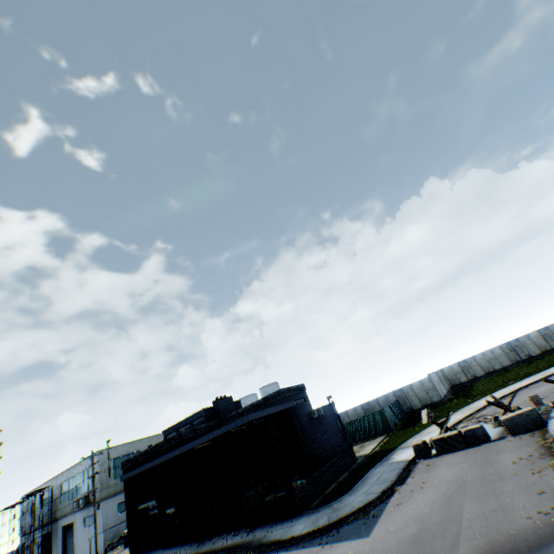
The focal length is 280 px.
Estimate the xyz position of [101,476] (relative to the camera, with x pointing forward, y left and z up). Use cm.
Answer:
(3259, 2063, -2348)

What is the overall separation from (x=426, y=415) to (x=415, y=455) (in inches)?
488

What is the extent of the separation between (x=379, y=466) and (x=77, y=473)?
127ft

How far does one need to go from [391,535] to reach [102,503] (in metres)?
35.9

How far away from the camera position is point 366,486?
15969 mm

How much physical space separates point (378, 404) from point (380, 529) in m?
28.6

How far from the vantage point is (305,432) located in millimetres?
22016

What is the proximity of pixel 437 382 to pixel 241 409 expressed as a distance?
28.1m

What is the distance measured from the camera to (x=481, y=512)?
30.8 feet

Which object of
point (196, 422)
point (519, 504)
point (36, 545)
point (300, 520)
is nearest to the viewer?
point (519, 504)

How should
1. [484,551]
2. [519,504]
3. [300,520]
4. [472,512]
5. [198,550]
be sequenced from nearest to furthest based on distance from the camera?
[484,551]
[519,504]
[472,512]
[300,520]
[198,550]

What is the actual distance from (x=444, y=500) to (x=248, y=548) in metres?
10.4

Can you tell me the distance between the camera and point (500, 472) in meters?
11.6

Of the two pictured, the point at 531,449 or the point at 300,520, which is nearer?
the point at 531,449

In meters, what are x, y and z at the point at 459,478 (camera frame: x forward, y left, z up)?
(12.62, -8.30, -9.17)

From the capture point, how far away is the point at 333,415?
87.0 ft

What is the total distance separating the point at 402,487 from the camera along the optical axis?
14242 millimetres

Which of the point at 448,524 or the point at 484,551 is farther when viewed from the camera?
the point at 448,524

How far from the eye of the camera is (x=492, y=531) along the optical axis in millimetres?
8188

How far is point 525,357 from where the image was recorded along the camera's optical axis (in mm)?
38562

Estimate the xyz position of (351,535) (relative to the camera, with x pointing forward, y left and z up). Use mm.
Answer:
(11547, -3121, -10771)

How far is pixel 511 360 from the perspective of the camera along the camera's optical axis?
39.4 meters

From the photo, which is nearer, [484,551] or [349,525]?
[484,551]
